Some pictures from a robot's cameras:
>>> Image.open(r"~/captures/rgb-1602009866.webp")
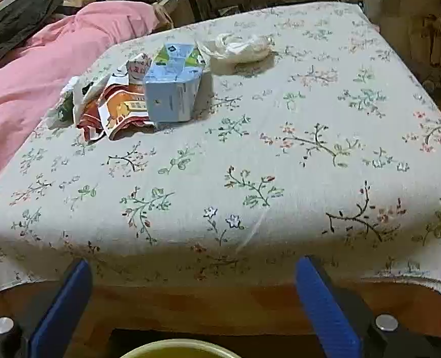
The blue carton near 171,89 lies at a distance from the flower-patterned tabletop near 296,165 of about 13.9 cm.
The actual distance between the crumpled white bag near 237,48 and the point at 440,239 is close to 28.7 cm.
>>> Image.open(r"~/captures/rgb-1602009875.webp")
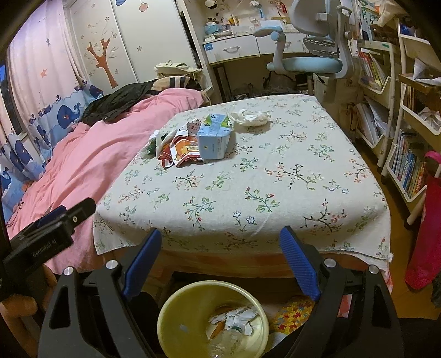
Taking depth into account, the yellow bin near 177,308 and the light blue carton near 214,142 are 35.8 cm apart.
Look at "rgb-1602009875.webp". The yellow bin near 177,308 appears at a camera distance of 29.5 cm.
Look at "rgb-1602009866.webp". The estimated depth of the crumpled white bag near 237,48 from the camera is 34.3 cm.
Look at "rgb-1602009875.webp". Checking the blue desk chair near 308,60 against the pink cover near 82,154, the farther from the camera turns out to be the blue desk chair.
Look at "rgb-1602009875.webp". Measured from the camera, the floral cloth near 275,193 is 20.4 cm away.
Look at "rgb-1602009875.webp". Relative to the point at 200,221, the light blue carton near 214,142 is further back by 6.8 cm.
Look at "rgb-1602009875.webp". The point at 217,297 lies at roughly 38.2 cm from the camera.
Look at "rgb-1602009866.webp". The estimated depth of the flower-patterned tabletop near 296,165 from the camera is 22.5 cm.
